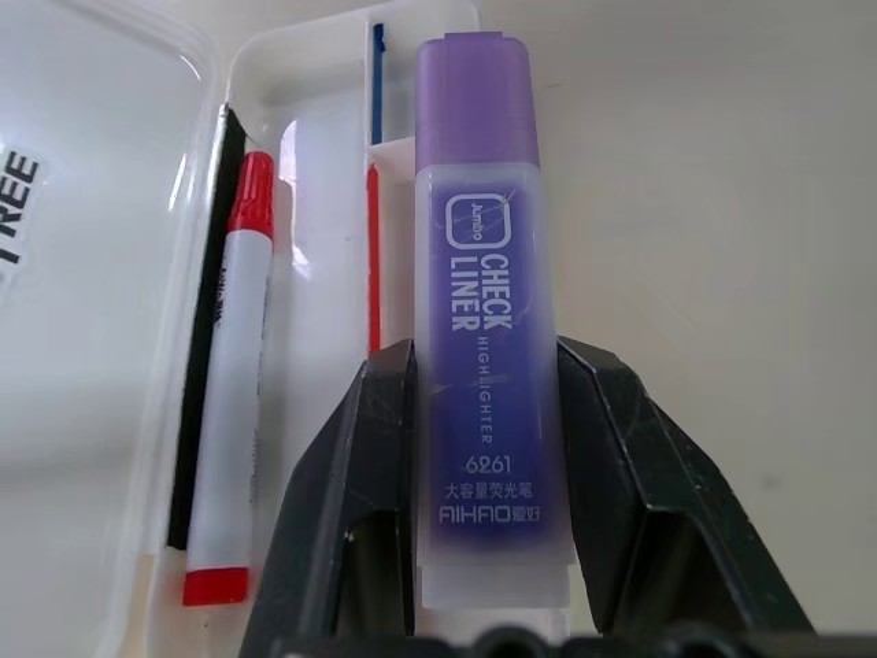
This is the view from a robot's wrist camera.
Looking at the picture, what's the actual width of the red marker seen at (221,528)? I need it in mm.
13 millimeters
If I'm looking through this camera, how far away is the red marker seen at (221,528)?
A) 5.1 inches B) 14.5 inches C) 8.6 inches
A) 5.1 inches
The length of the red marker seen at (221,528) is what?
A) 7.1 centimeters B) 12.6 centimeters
B) 12.6 centimeters
